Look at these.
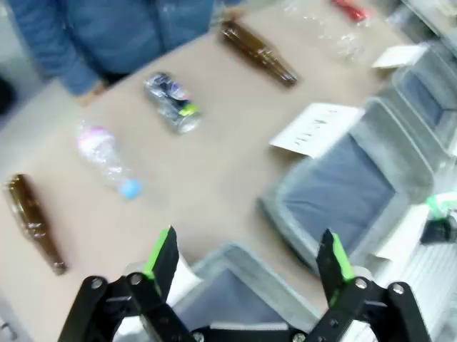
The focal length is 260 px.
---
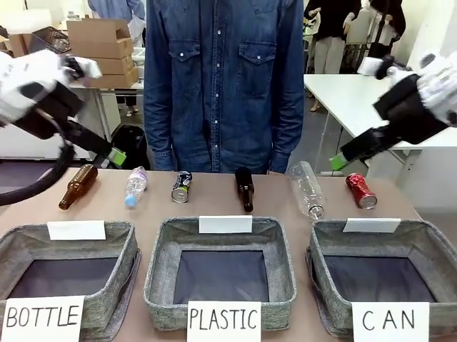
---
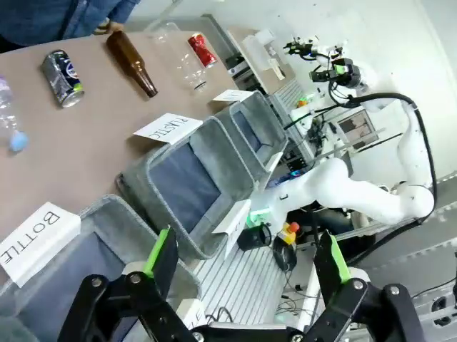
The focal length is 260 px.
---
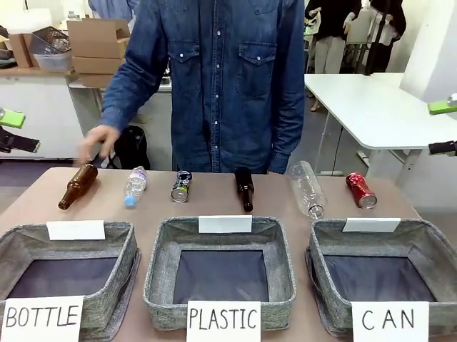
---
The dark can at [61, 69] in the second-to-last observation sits 39.1 cm from the camera.
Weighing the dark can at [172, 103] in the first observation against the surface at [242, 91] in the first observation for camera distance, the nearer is the dark can at [172, 103] in the first observation.
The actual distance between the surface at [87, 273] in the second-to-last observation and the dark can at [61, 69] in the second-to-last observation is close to 37.4 cm.
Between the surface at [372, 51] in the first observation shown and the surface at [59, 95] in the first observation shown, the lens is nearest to the surface at [372, 51] in the first observation shown.
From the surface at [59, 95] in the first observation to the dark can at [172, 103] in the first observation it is 153.9 cm.
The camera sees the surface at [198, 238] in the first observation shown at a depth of 40.6 cm.
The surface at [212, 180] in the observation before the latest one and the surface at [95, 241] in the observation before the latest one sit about 35.8 cm from each other.
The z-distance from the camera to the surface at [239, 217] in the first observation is 42.3 cm.
